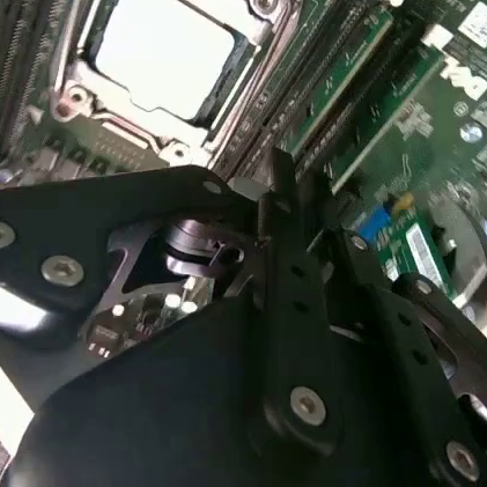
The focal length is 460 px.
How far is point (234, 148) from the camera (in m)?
0.197
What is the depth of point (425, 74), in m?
0.145
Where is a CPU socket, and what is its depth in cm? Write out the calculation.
Position in the image: (186, 27)
Edges: (85, 3), (268, 75)
Span in pixels = sqrt((268 - 85)^2 + (75 - 3)^2) = 197 px
True span: about 7.2 cm
Distance from the camera = focal length * true span / span in pixels = 460 * 7.2 / 197 = 16.8 cm
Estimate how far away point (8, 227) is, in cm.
7.6
